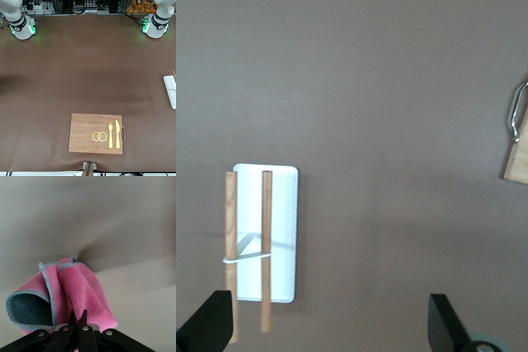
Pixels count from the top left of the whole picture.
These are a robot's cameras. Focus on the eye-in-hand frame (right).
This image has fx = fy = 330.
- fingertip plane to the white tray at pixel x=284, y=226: 15.8 inches
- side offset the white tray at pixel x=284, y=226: 4.2 inches to the left
